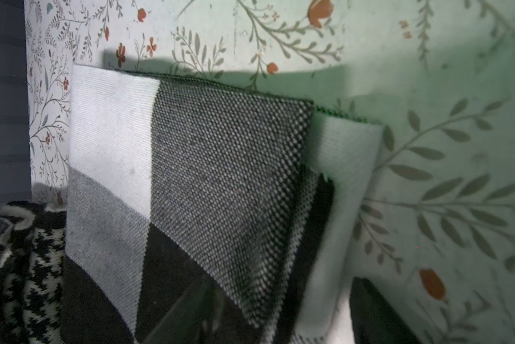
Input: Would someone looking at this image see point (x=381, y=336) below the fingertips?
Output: yes
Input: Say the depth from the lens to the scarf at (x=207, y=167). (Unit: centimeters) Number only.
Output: 11.5
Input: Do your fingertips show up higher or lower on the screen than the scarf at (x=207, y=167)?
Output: lower
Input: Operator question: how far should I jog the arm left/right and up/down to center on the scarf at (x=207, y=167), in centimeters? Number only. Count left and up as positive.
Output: (+3.6, +2.9)
